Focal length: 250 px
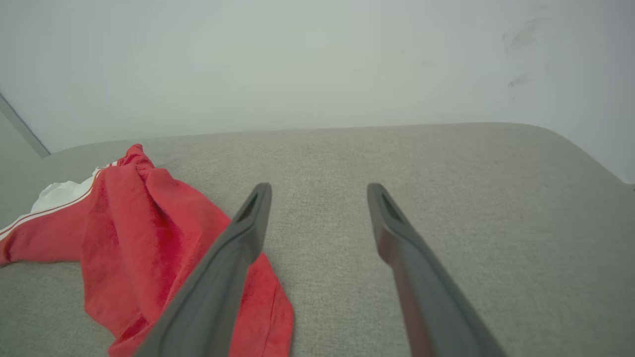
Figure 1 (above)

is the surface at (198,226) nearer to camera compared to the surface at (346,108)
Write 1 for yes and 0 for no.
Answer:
1
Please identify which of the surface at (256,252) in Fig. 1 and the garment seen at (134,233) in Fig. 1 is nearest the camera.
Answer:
The nearer one is the surface at (256,252) in Fig. 1.
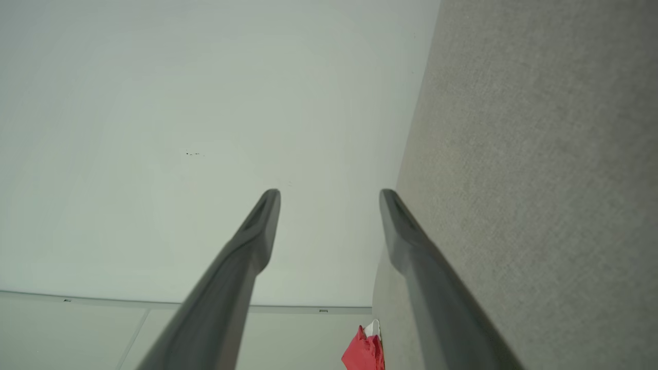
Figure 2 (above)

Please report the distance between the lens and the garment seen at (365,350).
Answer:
The depth is 55.2cm.
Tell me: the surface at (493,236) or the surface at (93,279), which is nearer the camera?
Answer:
The surface at (493,236), it seems.
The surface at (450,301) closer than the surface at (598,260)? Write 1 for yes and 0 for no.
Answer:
1
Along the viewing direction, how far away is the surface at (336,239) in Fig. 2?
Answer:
Roughly 84.6cm from the viewpoint.
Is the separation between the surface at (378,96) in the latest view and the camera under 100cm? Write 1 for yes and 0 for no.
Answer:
1
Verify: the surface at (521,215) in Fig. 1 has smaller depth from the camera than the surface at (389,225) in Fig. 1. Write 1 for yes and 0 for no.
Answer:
0
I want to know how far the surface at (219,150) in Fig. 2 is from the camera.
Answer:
I'd estimate 65.7cm.
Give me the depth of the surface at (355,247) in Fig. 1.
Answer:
The depth is 23.5cm.
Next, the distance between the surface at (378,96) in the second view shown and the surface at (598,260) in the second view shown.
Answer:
Roughly 49.9cm.
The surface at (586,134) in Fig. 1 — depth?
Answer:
Looks like 54.4cm.
